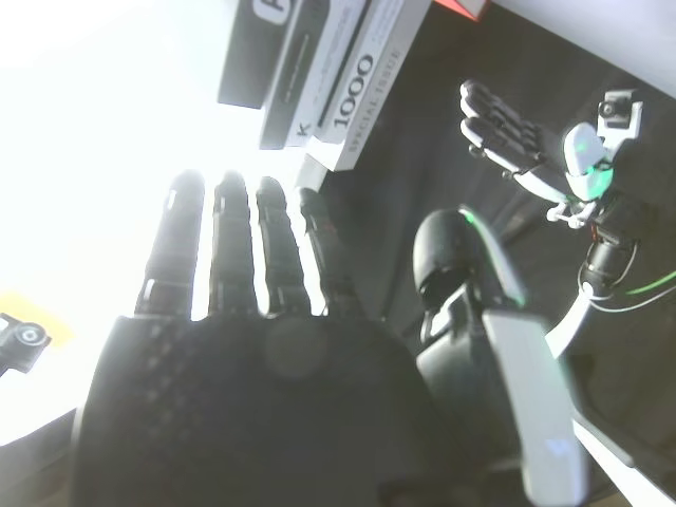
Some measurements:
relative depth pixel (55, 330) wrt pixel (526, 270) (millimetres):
-702
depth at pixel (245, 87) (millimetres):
217
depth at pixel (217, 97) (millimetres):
207
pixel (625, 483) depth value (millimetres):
483
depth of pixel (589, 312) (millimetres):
620
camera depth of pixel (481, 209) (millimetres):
997
